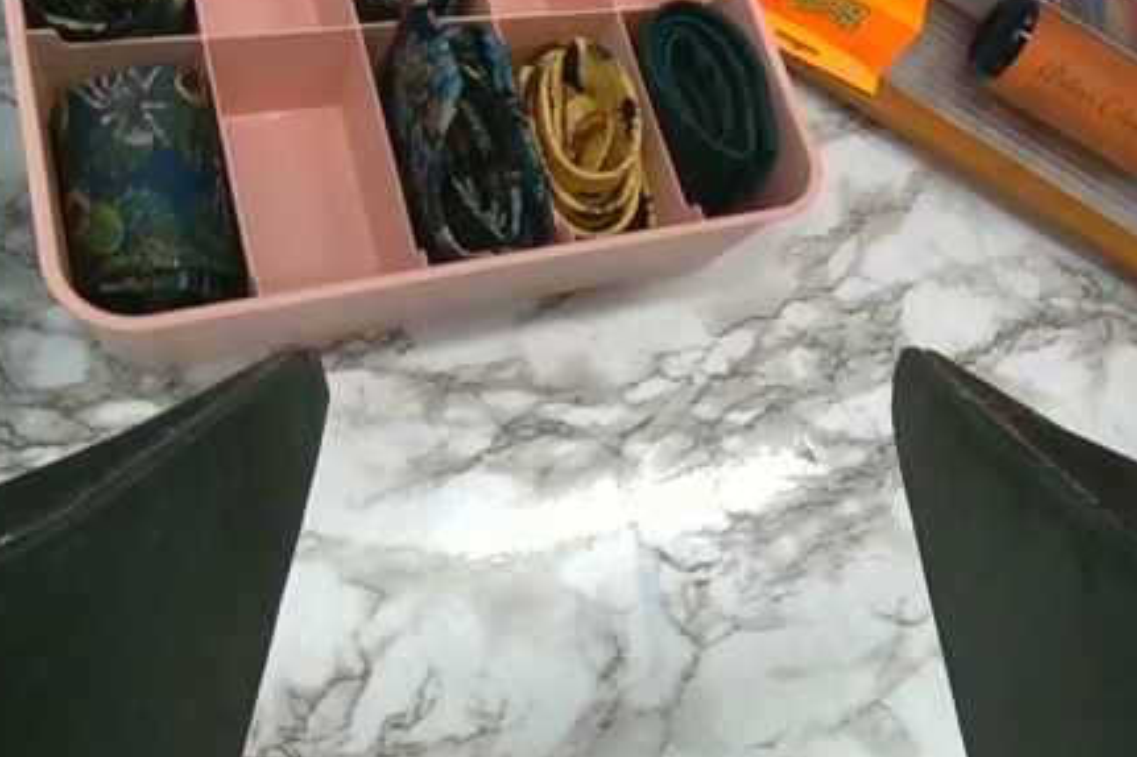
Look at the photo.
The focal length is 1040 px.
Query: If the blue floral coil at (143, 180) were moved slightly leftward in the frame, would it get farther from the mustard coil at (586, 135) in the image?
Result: Yes.
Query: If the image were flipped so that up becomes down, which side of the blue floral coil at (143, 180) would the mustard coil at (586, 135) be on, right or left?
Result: Right.
